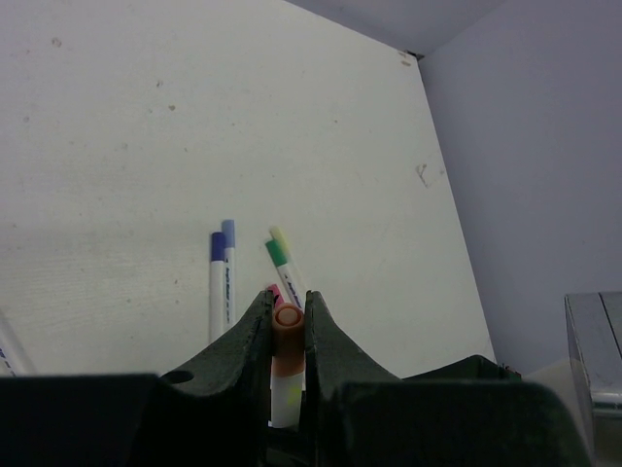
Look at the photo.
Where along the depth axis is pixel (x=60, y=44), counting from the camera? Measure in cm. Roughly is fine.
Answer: It's 34 cm away.
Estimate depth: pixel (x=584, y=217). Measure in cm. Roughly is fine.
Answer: Its depth is about 62 cm.
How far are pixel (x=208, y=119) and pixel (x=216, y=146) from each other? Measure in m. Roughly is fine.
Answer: Around 0.03 m, point to point.
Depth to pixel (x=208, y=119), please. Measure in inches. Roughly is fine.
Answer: Maybe 17 in.
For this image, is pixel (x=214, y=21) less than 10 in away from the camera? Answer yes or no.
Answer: no
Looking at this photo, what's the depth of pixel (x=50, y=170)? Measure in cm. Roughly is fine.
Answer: About 31 cm.
